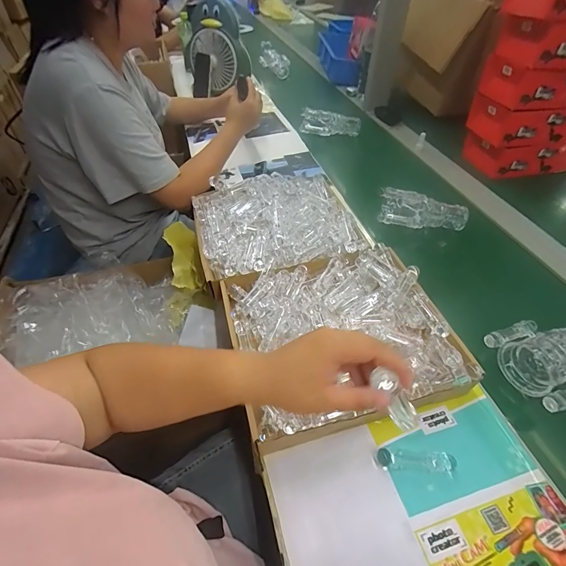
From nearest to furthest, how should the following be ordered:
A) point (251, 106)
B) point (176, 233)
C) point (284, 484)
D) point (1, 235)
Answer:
1. point (284, 484)
2. point (176, 233)
3. point (251, 106)
4. point (1, 235)

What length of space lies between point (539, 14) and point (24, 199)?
244.2 cm

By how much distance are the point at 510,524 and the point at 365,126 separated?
3.440 ft

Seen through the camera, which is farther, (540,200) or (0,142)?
(0,142)

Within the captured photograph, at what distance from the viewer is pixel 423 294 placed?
0.539 metres

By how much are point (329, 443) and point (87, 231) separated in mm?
783

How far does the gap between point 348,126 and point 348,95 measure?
35.9 cm

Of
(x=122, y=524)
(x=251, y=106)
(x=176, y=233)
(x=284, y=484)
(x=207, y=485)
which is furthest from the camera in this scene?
(x=251, y=106)

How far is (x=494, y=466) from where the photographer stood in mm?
421

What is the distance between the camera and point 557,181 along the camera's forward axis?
1.004 metres

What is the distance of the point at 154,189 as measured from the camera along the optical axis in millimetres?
748

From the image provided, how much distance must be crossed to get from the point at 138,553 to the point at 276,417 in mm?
202

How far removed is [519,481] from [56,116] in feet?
3.227

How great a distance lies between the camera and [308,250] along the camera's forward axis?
594mm

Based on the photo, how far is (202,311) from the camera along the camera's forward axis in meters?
0.646

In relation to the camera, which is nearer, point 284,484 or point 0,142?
point 284,484

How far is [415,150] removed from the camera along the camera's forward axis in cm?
103.7

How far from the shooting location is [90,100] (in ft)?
2.138

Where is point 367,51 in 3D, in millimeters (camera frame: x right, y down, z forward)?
(299, -821, 1190)

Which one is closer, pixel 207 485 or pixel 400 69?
pixel 207 485

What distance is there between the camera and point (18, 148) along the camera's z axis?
79.04 inches

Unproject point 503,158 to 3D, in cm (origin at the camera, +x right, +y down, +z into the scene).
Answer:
(58.6, -33.0, 89.2)

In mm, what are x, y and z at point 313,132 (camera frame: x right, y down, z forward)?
(95, -469, 1046)
